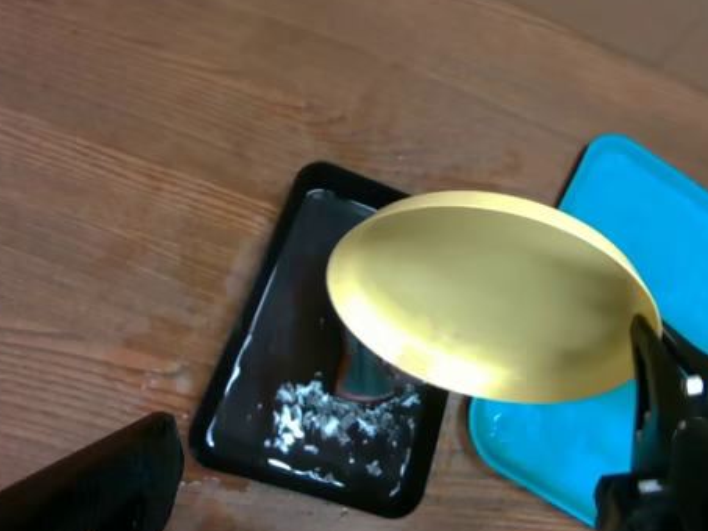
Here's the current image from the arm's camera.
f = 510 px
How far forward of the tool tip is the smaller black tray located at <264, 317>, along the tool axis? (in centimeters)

30.4 centimeters.

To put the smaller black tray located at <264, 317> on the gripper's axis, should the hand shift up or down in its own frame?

Down.

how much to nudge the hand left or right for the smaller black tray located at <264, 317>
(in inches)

Left by 5.6 inches.

